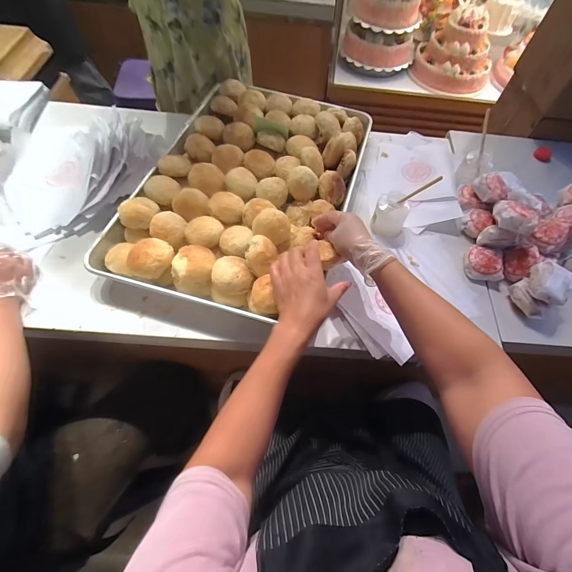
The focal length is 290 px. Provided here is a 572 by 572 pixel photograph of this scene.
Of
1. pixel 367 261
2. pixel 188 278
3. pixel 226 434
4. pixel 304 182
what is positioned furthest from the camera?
pixel 304 182

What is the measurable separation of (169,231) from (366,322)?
37.5 cm

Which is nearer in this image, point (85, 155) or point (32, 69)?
point (85, 155)

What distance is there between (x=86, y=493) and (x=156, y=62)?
96.3cm

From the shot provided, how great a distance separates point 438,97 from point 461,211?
117.2cm

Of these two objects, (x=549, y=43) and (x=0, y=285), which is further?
(x=549, y=43)

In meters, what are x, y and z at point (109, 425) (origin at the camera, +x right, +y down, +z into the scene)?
(-0.341, 0.276, 0.575)

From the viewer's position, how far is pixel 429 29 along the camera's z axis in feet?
4.747

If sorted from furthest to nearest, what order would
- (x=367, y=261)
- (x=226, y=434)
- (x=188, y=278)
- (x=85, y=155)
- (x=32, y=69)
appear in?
1. (x=32, y=69)
2. (x=85, y=155)
3. (x=188, y=278)
4. (x=367, y=261)
5. (x=226, y=434)

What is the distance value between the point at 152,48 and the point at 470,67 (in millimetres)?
1351

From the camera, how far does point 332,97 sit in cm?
145.5

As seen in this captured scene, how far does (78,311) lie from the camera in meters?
0.520

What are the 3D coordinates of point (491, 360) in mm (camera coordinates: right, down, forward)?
(212, 77, 279)

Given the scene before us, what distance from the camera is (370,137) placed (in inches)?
29.80

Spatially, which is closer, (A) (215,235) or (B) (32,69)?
(A) (215,235)

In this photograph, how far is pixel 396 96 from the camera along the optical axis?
4.917 feet

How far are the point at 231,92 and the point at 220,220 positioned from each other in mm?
371

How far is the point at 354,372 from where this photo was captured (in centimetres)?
68.0

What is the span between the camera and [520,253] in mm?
517

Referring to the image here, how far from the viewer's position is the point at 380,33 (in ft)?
4.388

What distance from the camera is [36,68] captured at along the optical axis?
3.143 feet

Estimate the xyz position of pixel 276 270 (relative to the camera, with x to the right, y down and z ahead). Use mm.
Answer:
(-11, -20, 432)

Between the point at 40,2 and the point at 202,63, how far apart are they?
0.866 m
